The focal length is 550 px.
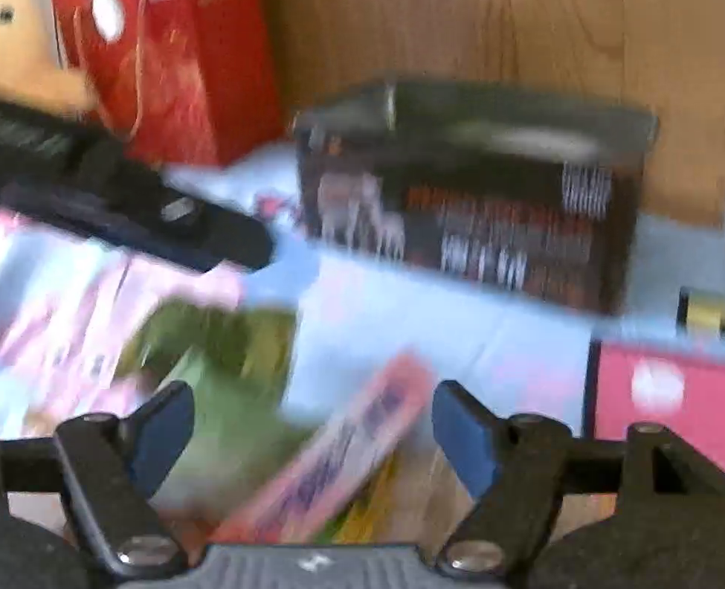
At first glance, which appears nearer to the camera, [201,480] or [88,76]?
[201,480]

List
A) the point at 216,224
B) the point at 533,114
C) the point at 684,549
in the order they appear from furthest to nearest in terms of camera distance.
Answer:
the point at 533,114, the point at 216,224, the point at 684,549

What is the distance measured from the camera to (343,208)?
1.089 feet

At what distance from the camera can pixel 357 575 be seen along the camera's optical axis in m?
0.058

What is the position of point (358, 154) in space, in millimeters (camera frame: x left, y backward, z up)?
(2, -306, 79)

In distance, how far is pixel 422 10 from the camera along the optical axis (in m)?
0.418

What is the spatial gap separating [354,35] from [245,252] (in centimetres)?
37.0

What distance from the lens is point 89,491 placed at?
66mm

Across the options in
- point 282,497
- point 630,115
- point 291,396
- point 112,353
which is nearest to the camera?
point 282,497

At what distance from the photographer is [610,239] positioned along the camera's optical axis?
246mm

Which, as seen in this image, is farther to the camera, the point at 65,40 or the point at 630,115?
the point at 65,40

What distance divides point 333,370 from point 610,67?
0.309m

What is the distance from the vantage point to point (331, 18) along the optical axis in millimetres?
466

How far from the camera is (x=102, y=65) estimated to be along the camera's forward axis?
0.478m

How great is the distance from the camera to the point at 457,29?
413 millimetres

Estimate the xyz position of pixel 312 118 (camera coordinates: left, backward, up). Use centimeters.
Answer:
(2.8, -31.3, 10.3)

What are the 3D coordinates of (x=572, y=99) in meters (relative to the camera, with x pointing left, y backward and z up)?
(-0.142, -0.336, 0.127)

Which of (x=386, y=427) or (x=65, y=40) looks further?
(x=65, y=40)

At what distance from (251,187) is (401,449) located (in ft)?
0.962

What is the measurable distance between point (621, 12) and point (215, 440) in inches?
14.93

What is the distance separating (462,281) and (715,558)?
259 mm

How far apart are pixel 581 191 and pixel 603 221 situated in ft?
0.059

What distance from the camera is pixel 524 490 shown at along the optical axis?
2.88 inches
